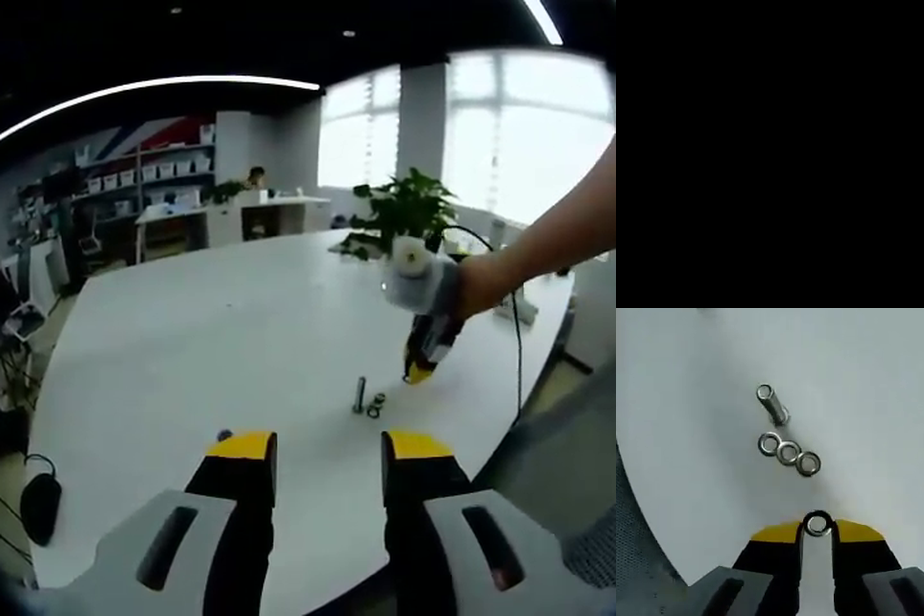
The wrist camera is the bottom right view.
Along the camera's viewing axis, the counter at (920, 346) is 0.13 metres out.
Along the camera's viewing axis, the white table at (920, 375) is 0.13 metres out.
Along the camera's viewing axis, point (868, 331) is 0.14 metres out.
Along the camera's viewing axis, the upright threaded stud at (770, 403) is 0.11 metres out.
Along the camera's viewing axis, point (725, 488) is 0.17 metres out.
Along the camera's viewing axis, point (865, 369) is 0.14 metres out.
